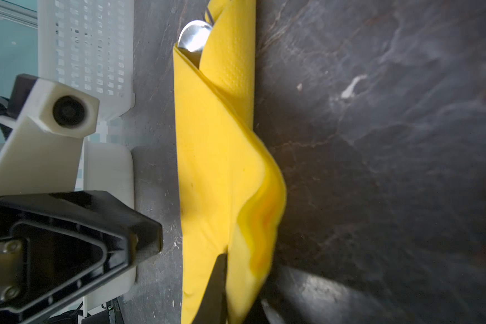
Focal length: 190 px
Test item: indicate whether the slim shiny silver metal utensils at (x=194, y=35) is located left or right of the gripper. left
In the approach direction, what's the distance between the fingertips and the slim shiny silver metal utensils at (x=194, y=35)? 3.2 in
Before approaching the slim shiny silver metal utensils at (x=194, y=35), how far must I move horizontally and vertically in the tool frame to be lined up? left: 0.9 in / up: 4.0 in
